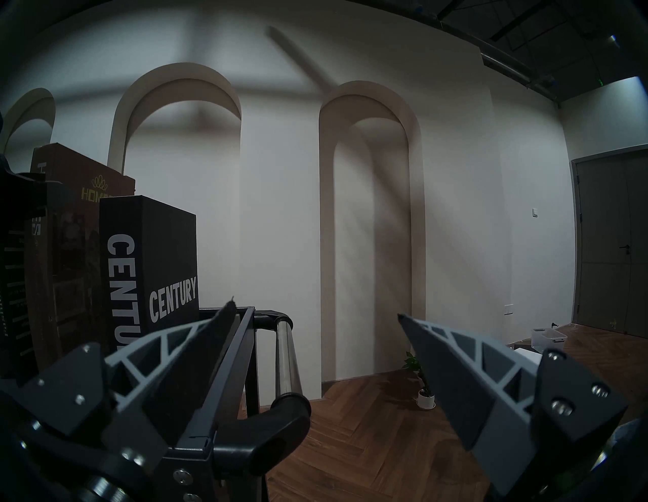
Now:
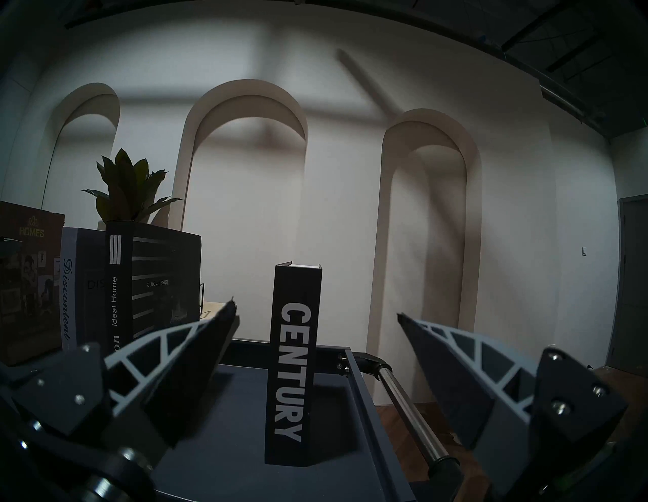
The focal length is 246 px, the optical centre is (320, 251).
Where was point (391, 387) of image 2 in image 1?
[279, 337]
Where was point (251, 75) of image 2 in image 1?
[181, 59]
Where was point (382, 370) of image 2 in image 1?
[280, 323]
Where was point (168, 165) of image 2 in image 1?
[102, 157]
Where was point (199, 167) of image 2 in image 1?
[133, 157]
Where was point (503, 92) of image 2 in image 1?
[441, 61]
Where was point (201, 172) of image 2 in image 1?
[135, 163]
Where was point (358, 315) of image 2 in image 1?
[309, 292]
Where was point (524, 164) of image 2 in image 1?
[465, 131]
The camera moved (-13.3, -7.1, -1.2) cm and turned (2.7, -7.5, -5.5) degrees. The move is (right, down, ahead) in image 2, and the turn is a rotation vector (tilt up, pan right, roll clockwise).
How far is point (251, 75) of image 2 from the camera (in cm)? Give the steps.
In image 1: (181, 59)
Lens distortion: too large to triangulate
Depth ≈ 150.8 cm
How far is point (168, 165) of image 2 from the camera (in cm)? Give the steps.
In image 1: (102, 157)
Lens distortion: too large to triangulate
Depth ≈ 142.7 cm
